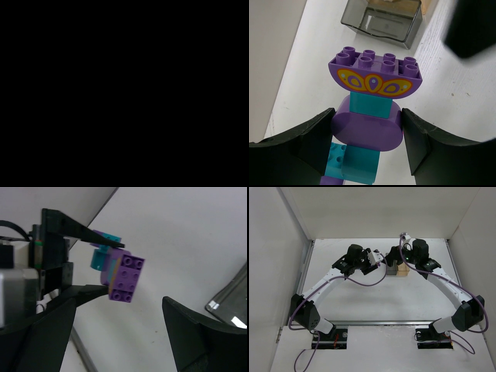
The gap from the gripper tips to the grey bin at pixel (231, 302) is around 12 inches.
